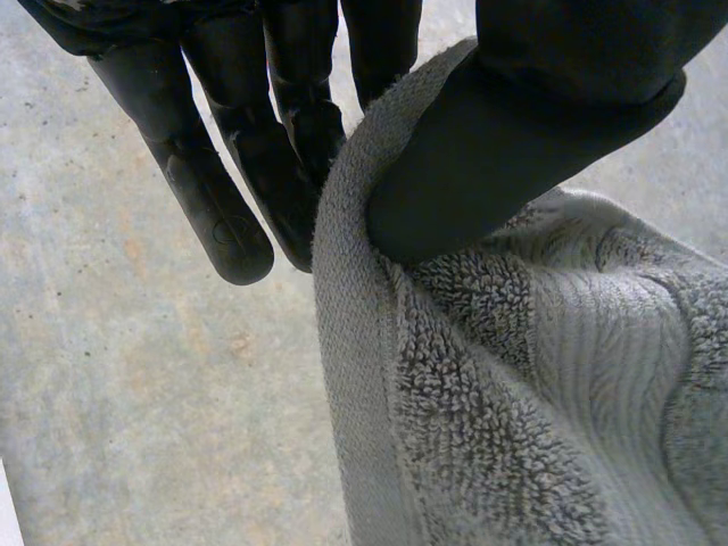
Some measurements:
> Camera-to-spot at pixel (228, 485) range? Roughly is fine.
24 inches.
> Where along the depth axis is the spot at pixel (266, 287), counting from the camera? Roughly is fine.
27 inches.
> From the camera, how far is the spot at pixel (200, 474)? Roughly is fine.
24 inches.
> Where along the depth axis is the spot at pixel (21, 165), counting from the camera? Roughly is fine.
25 inches.
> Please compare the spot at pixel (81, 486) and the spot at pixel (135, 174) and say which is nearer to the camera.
The spot at pixel (81, 486).
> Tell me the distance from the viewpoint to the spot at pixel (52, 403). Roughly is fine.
23 inches.
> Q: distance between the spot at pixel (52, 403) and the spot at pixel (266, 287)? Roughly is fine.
13 inches.
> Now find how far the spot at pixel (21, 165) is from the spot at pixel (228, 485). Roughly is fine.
21 inches.
